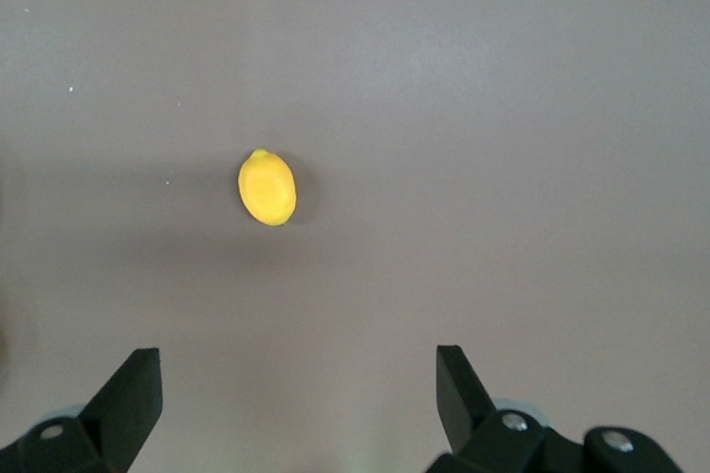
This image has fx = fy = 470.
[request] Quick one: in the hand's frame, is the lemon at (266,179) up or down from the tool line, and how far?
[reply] 23 millimeters up.
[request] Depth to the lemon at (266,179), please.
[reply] 523 millimeters.
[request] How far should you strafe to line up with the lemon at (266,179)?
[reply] 56 millimeters to the left.
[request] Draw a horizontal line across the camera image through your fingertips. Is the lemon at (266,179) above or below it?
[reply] Above.
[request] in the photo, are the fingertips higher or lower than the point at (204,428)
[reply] Higher.
